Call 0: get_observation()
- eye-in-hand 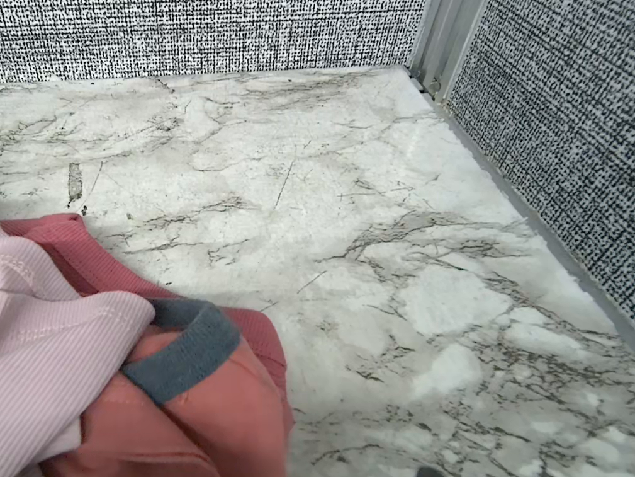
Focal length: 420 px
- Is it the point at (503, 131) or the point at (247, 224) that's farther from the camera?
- The point at (503, 131)
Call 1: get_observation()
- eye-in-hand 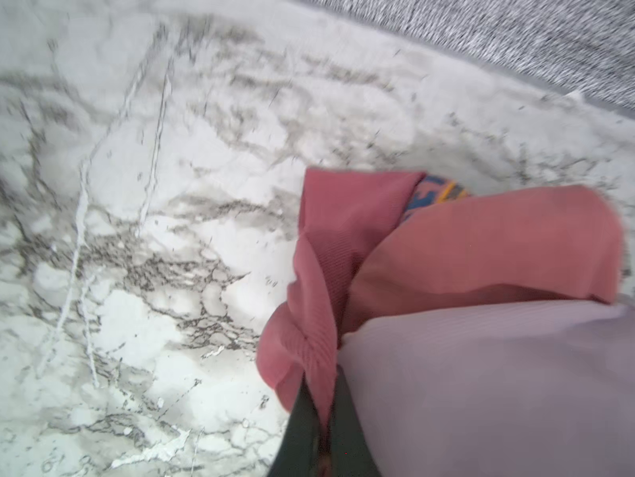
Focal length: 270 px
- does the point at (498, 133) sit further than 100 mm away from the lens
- Yes
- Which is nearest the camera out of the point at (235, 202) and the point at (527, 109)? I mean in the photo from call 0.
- The point at (235, 202)
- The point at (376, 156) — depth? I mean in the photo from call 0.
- Approximately 332 mm
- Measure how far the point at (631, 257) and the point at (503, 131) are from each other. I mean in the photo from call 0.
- Approximately 143 mm
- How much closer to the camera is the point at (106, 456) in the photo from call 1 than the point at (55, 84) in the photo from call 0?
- 160 mm
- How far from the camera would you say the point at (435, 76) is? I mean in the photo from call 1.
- Approximately 267 mm
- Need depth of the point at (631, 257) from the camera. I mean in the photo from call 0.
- Approximately 335 mm
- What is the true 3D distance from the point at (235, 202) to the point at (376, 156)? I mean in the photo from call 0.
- Approximately 115 mm
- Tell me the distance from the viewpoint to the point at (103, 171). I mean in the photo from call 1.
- Approximately 230 mm
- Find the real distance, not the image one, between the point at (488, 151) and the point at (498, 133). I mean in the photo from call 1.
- Approximately 24 mm
